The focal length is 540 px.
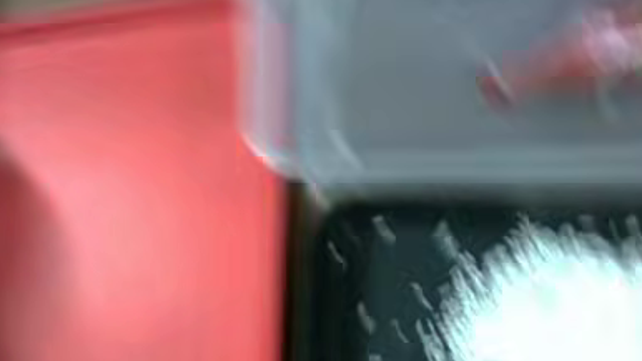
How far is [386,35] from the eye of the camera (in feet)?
1.091

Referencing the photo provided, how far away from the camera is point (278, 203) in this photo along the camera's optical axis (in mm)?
317

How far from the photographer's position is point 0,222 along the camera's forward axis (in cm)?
37.0

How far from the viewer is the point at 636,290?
0.281m

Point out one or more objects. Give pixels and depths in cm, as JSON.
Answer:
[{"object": "tub", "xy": [529, 133], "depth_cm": 30.7}, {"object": "red tray", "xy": [98, 217], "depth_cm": 35.4}, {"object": "scraps", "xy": [579, 331], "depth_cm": 28.2}]

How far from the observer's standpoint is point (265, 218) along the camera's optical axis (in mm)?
329

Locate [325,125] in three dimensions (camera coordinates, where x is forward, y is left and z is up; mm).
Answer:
(330, -2, 33)

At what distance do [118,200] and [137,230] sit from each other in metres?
0.026

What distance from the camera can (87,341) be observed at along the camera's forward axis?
0.339 metres

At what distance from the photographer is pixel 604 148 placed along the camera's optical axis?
298 mm

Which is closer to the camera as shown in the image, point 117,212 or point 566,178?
point 566,178

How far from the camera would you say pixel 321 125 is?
33.0 centimetres

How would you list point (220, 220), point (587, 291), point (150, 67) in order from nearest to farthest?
point (587, 291) < point (220, 220) < point (150, 67)

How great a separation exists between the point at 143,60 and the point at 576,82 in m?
0.266

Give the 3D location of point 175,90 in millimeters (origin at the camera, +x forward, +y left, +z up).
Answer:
(359, 98, 60)

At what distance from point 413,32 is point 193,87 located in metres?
0.143

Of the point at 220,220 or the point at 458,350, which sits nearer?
the point at 458,350

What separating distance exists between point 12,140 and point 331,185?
245 mm
